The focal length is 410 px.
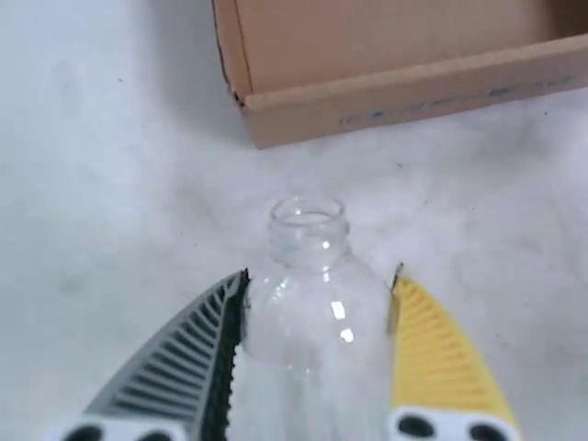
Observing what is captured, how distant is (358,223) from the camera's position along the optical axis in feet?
0.574

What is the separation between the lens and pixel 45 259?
175 mm

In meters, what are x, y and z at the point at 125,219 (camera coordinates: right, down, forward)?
(-0.072, -0.001, 0.177)

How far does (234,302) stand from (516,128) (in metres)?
0.144

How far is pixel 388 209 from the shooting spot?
0.576 ft

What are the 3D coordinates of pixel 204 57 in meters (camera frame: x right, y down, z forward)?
(-0.040, -0.073, 0.186)

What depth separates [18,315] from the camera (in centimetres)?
17.2

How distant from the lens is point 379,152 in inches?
7.05

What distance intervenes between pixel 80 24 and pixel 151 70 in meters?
0.041

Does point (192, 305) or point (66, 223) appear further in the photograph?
point (66, 223)

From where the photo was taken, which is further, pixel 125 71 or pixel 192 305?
pixel 125 71

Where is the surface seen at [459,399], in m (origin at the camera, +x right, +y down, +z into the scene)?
(0.032, 0.035, 0.081)

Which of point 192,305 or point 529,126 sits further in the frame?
point 529,126

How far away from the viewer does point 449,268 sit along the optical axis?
0.172 meters

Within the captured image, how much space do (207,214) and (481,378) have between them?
0.123 m

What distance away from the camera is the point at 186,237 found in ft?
0.576

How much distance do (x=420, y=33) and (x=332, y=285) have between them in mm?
133

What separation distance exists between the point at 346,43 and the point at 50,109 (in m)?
0.135

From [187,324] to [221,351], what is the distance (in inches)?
0.46

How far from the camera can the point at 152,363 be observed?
90 millimetres

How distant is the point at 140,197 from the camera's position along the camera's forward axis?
178 mm
